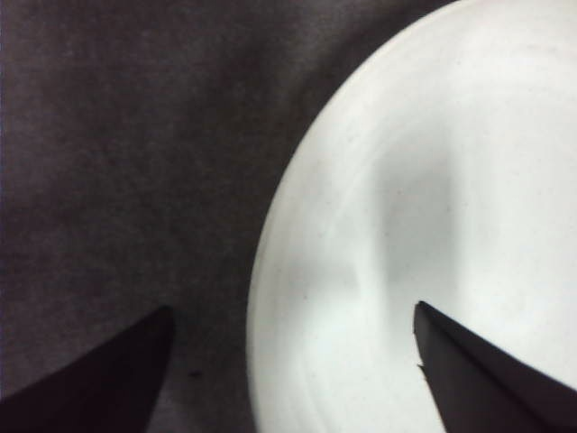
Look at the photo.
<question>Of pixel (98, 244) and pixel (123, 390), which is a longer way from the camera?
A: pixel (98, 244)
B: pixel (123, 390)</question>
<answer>A</answer>
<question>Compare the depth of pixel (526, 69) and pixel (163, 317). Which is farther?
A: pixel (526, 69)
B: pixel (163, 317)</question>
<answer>A</answer>
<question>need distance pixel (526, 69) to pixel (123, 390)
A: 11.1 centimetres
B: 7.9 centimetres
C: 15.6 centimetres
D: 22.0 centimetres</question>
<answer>C</answer>
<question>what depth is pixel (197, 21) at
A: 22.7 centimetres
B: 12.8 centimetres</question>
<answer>B</answer>
